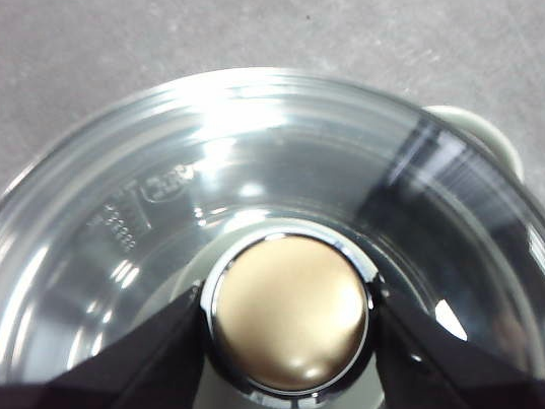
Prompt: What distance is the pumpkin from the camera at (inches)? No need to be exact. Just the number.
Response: pumpkin not visible

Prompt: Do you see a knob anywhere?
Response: yes

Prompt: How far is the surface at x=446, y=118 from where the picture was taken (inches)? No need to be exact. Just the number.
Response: 10

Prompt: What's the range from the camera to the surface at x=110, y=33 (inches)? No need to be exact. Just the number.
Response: 16

